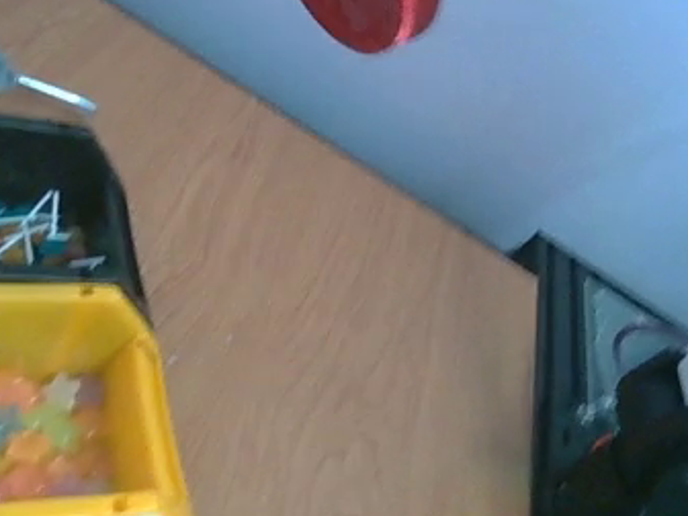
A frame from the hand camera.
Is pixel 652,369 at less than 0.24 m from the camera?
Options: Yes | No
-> No
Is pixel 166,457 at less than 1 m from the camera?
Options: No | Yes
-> Yes
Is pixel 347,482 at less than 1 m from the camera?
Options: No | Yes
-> Yes
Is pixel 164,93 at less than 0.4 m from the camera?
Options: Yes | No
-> No
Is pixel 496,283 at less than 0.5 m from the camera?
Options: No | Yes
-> No
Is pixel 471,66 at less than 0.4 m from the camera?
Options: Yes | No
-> No
